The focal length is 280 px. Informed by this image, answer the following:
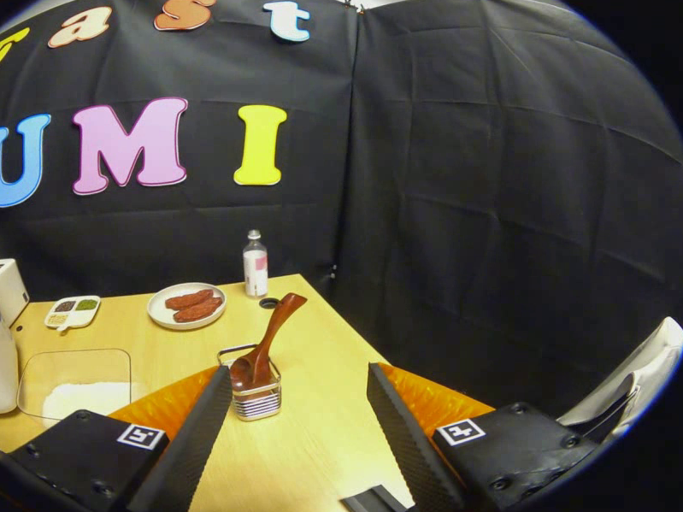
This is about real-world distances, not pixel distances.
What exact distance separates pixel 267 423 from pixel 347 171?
40.88 inches

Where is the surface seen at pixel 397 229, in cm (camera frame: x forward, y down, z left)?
(97.9, -10.6, -20.6)

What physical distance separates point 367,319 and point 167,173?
0.963 meters

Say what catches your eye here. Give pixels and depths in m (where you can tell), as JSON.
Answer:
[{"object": "bottle", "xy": [255, 264], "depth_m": 0.677}, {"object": "wooden spoon", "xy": [271, 335], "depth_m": 0.359}, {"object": "small condiment tray", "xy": [72, 310], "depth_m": 0.445}, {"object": "wire chopstick holder", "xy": [256, 400]}, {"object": "white chair", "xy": [638, 370]}]

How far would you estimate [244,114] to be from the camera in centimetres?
75.7

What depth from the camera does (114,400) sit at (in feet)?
0.902

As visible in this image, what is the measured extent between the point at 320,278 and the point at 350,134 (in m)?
0.714

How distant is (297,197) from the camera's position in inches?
39.29

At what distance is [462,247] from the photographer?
81.6 centimetres

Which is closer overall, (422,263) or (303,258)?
(422,263)

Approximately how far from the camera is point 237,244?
901 mm

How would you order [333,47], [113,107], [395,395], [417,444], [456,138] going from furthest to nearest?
1. [333,47]
2. [456,138]
3. [113,107]
4. [395,395]
5. [417,444]

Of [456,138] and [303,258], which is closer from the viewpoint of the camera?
[456,138]

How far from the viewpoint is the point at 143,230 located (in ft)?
2.221

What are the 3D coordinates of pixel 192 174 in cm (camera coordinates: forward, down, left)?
(72.5, -28.7, 45.1)

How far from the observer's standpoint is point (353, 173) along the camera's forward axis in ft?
3.550

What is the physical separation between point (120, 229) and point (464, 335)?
116.5 cm

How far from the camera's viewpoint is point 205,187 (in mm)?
767
